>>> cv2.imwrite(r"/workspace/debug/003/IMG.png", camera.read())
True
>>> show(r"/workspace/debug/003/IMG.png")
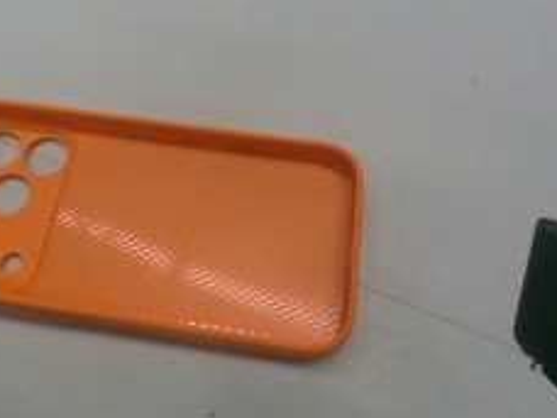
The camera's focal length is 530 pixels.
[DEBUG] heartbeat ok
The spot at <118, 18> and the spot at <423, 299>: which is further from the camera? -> Of the spot at <118, 18> and the spot at <423, 299>, the more remote from the camera is the spot at <118, 18>.
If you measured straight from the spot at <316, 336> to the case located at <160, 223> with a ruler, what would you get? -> distance from the spot at <316, 336> to the case located at <160, 223> is roughly 66 millimetres
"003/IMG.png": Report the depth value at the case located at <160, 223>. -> The range from the camera to the case located at <160, 223> is 187 millimetres.
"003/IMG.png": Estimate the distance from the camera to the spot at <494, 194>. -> Relative to the camera, the spot at <494, 194> sits at a depth of 201 millimetres.
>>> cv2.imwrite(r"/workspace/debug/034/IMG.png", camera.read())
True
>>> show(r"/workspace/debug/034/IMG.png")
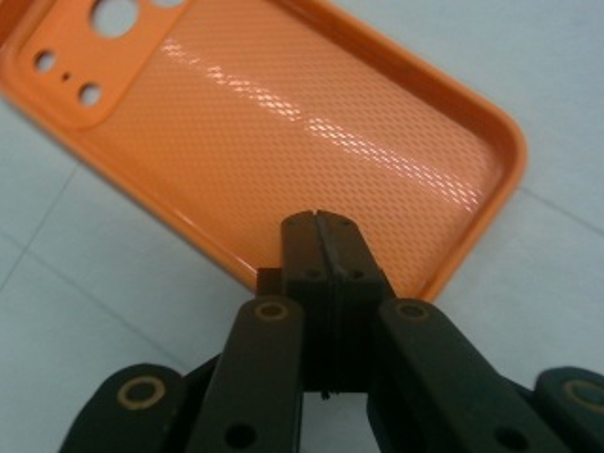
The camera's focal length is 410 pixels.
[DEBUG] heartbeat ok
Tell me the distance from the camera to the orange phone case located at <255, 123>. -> The range from the camera to the orange phone case located at <255, 123> is 121 millimetres.
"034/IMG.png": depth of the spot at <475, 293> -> Looking through the camera, the spot at <475, 293> is about 113 millimetres away.
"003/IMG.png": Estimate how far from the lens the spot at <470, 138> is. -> The camera sees the spot at <470, 138> at a depth of 210 millimetres.
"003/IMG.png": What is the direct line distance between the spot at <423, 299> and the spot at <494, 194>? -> The distance from the spot at <423, 299> to the spot at <494, 194> is 49 millimetres.
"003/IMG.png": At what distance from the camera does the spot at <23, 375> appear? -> Relative to the camera, the spot at <23, 375> sits at a depth of 164 millimetres.
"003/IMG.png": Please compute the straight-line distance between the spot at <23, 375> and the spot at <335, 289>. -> The real-world distance between the spot at <23, 375> and the spot at <335, 289> is approximately 107 millimetres.
